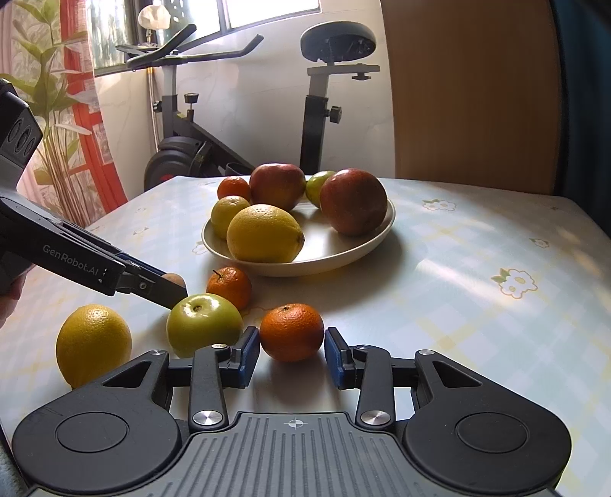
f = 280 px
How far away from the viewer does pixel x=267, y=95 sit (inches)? roughly 40.2 in
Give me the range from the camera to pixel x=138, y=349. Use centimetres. roughly 19.3 cm
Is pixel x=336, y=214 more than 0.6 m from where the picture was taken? no
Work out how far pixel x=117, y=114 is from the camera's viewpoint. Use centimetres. roughly 102.4 cm
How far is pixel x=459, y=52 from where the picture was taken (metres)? roughly 0.288 m
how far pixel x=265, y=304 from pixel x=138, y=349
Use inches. roughly 4.2 in
